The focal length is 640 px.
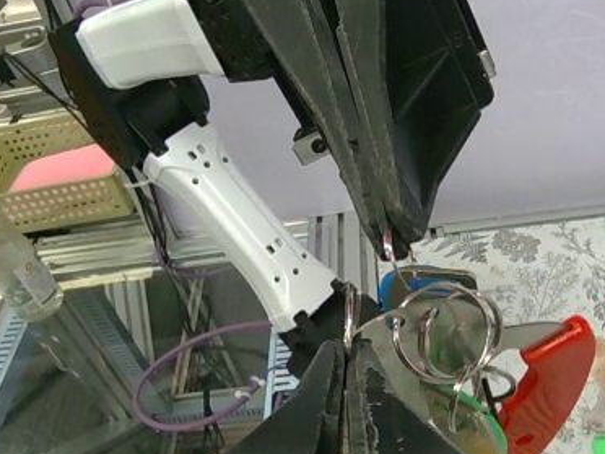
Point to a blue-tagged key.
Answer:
(420, 279)

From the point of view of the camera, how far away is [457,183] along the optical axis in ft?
2.823

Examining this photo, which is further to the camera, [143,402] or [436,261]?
[436,261]

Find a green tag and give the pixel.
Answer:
[488,425]

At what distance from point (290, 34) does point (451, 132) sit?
0.063 meters

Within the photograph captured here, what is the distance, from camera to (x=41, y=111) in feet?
4.372

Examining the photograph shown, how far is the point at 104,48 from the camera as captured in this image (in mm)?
484

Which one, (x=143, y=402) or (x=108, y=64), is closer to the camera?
(x=108, y=64)

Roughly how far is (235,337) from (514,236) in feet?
1.244

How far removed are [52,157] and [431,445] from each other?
112.4cm

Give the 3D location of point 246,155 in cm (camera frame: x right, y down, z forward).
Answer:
(-7.1, -9.2, 84.7)

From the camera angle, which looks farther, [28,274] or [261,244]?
[28,274]

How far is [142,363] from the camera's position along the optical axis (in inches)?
30.50

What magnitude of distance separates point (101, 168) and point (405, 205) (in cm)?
87.1

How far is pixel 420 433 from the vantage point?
8.8 centimetres

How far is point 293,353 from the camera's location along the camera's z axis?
589 mm

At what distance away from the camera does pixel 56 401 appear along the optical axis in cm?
75.5

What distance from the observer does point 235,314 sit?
824mm

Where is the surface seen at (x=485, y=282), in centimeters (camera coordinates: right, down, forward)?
(22.0, 6.6, 74.8)
